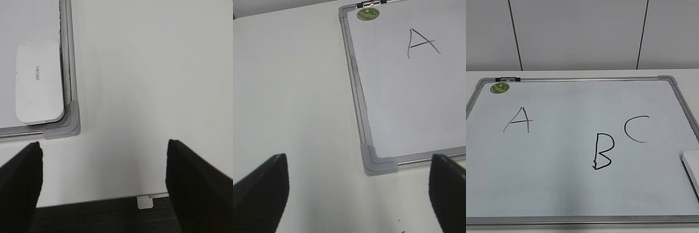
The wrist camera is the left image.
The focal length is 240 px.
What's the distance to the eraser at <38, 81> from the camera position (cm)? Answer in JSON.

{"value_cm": 32.3}

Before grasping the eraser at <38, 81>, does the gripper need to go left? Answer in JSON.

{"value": true}

